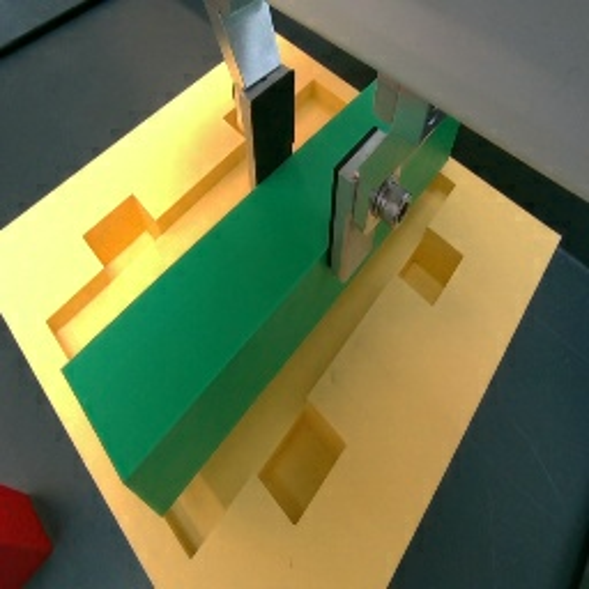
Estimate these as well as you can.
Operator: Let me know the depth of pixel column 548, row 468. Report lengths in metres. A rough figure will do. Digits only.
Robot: 0.20
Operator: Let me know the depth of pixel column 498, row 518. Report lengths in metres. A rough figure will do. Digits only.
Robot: 0.19
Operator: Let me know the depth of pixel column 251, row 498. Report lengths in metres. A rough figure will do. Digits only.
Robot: 0.14
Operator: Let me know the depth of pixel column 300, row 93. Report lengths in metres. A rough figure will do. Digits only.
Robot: 0.25
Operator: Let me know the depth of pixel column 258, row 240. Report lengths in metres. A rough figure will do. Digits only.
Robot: 0.13
